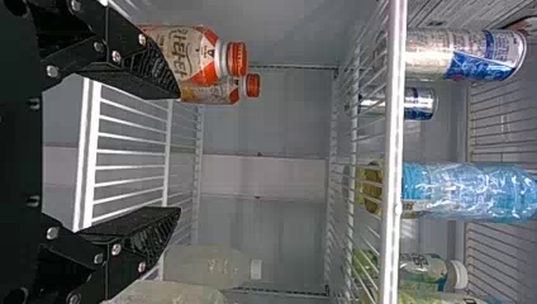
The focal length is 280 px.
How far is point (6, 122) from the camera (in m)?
0.08
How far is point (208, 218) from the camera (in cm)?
60.4
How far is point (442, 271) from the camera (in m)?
0.40
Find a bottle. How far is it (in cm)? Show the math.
Position in the image: (213, 266)
Endpoints: (168, 258), (260, 274)
Span in the image = √((260 - 168)² + (274 - 258)²) = 93 px
Actual span ≈ 15.0 cm
Distance = focal length × actual span / span in the image = 280 × 15.0 / 93 = 45.2 cm
